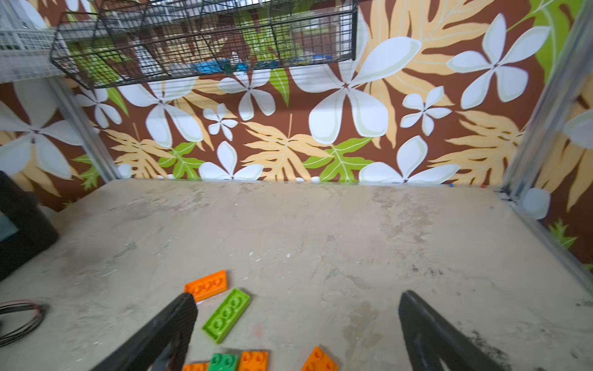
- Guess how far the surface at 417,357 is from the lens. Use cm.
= 8.3
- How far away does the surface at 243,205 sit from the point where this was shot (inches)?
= 20.3
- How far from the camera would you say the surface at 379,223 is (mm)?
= 416
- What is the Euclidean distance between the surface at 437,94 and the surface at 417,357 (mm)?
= 496
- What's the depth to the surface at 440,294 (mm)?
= 293
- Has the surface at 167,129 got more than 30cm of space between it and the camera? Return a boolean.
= true
